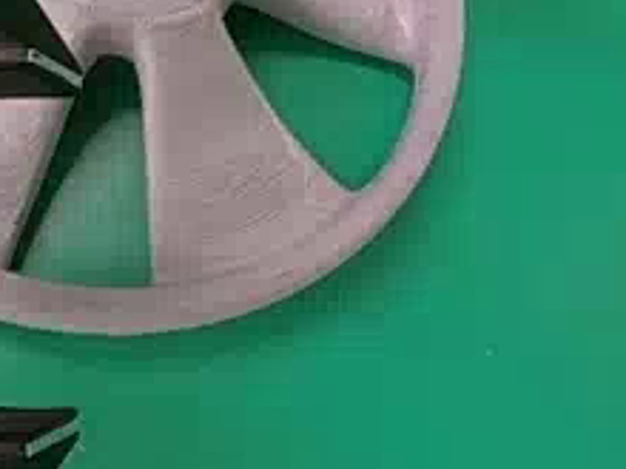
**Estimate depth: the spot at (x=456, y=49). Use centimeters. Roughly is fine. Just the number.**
27

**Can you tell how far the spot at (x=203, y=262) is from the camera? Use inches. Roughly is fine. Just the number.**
10

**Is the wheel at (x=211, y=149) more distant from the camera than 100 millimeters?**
yes

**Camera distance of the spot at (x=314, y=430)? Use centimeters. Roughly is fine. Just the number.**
27

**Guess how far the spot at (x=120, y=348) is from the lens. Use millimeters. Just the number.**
256

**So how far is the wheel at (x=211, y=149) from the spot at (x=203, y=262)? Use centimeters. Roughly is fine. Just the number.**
5

